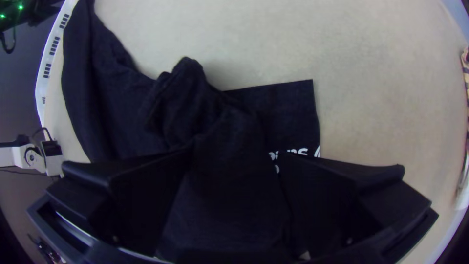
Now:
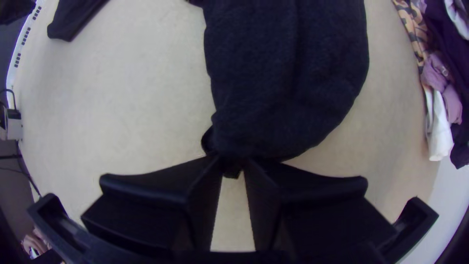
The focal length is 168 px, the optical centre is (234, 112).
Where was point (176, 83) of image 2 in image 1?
hidden
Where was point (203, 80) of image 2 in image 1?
hidden
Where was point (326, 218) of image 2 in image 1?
on the gripper
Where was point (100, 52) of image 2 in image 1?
hidden
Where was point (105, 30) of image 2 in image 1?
hidden
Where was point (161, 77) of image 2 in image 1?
hidden
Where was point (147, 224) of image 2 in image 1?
on the gripper
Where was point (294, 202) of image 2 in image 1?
on the gripper
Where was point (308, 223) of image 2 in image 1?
on the gripper
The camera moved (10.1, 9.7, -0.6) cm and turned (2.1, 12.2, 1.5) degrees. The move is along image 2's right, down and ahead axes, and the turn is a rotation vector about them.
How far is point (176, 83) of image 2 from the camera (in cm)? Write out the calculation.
Match in image 1: hidden, so can't triangulate
Depth by eye ≈ 13.3 cm
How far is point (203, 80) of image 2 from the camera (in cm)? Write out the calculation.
Match in image 1: hidden, so can't triangulate
Depth by eye ≈ 13.3 cm
